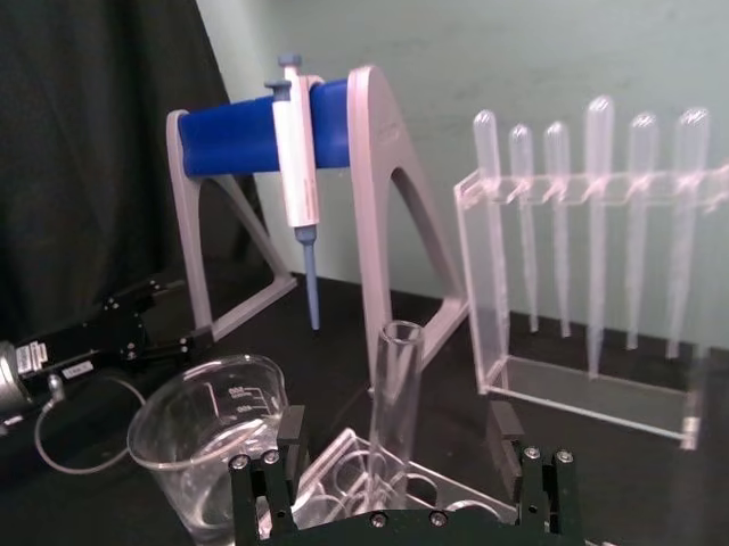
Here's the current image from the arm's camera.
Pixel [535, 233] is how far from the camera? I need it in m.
0.770 m.

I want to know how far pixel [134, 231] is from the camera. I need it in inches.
32.9 in.

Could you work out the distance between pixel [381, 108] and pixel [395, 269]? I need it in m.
0.681 m.

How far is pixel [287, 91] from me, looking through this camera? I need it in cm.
35.5 cm.

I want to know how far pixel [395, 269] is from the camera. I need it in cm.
101.8 cm.

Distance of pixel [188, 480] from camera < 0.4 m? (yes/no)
Yes.

